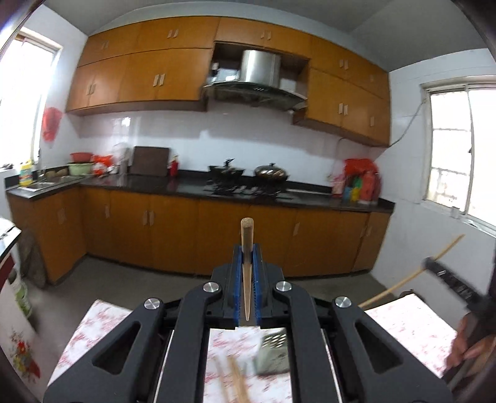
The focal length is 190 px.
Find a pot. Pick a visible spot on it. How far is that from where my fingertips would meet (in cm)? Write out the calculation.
Where the fingertips would meet: pixel (247, 251), depth ≈ 13.1 cm
Pot: pixel (269, 172), depth ≈ 156.8 cm
Ahead = object depth - fingertip depth = 156.8 - 13.1 = 143.7 cm
Right of the fingertips ≈ 18.3 cm
Down from the fingertips ≈ -27.2 cm
Distance = √(ahead² + right² + down²) = √(143.7² + 18.3² + (-27.2)²) = 147.4 cm
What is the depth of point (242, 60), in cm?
138.7
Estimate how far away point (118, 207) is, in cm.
127.0
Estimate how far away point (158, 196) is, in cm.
129.6
